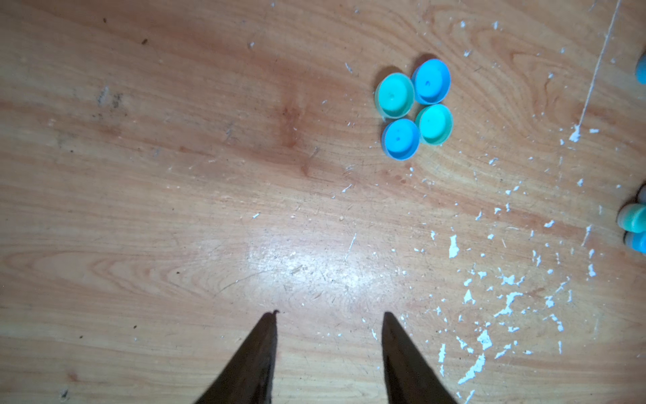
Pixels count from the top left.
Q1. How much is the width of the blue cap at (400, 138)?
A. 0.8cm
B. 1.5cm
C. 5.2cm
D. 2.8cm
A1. D

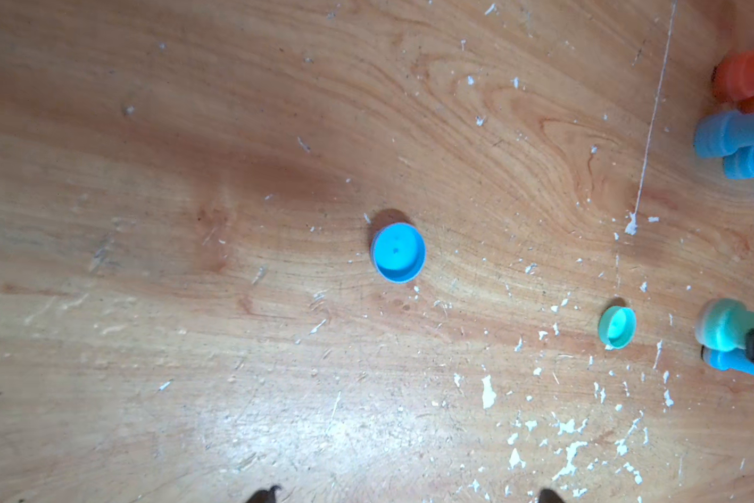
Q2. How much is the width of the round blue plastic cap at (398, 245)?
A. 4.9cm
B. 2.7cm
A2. B

